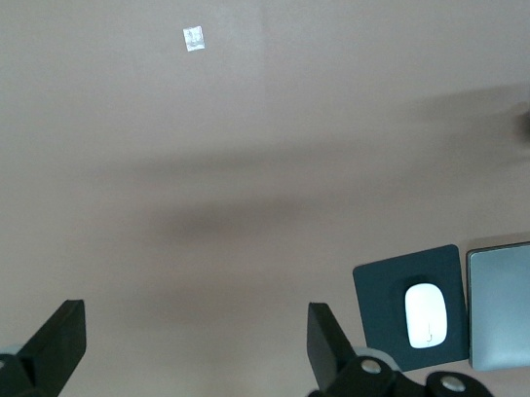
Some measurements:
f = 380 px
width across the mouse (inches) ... 2.4
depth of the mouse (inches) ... 22.7
